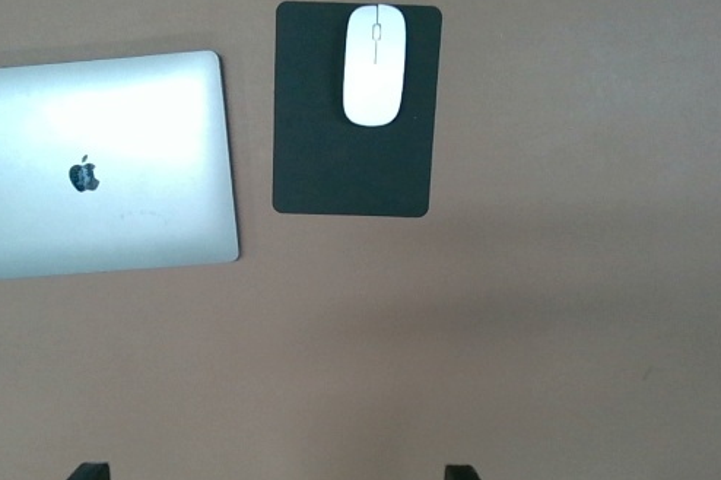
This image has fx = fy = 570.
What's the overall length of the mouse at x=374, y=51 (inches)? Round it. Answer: 4 inches
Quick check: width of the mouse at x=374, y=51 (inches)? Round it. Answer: 2 inches
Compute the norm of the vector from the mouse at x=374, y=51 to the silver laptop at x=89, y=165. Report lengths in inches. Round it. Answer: 12 inches
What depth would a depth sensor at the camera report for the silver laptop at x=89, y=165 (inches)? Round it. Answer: 23 inches
